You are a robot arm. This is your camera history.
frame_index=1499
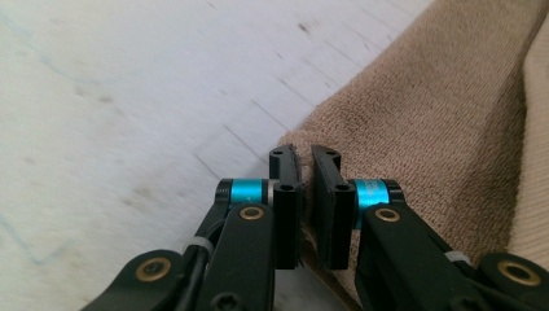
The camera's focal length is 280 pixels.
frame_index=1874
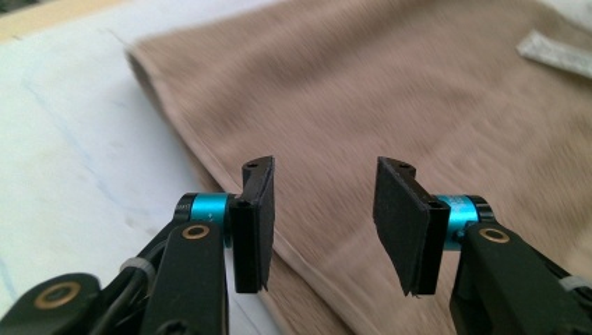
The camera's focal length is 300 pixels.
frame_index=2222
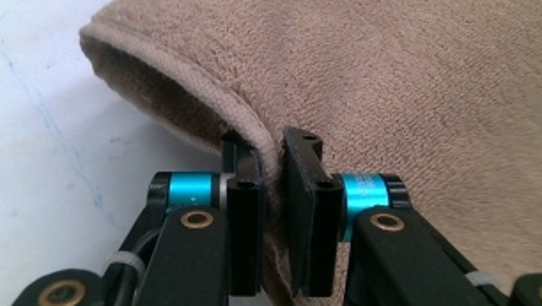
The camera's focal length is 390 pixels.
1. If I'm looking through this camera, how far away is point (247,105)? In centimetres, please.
9.9 cm
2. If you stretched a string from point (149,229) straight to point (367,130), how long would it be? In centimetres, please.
9.6 cm
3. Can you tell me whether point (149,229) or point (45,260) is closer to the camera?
point (149,229)
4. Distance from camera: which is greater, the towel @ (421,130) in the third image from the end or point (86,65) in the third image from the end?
point (86,65) in the third image from the end
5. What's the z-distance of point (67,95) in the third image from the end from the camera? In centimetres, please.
13.6 cm
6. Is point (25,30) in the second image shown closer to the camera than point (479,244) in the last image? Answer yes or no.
no
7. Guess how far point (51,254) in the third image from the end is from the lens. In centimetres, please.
10.6 cm
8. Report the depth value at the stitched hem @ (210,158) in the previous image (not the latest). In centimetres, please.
16.9 cm
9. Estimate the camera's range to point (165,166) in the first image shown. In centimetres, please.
12.3 cm
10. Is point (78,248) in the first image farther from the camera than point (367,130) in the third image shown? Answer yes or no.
no
